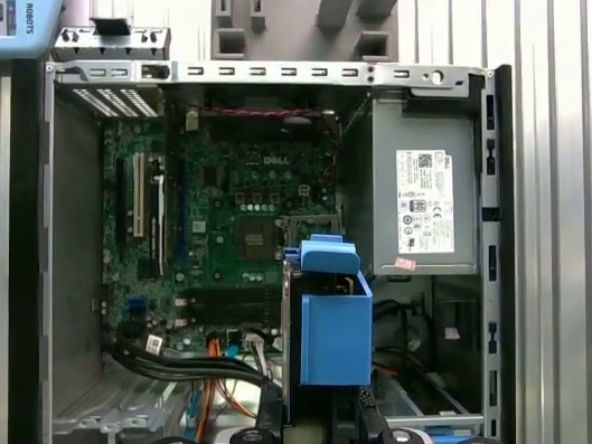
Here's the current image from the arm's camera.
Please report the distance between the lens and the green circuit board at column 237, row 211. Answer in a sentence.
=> From the lens, the green circuit board at column 237, row 211 is about 46.7cm away.
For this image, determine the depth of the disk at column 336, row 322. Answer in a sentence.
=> The disk at column 336, row 322 is at a depth of 12.4cm.
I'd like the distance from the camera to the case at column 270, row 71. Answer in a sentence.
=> In camera coordinates, the case at column 270, row 71 has a depth of 31.5cm.
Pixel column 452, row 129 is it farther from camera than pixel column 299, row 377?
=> yes
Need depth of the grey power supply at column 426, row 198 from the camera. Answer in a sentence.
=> The grey power supply at column 426, row 198 sits 33.4cm from the camera.
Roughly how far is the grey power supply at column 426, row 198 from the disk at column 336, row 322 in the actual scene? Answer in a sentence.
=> From the grey power supply at column 426, row 198 to the disk at column 336, row 322 it is 23.2cm.
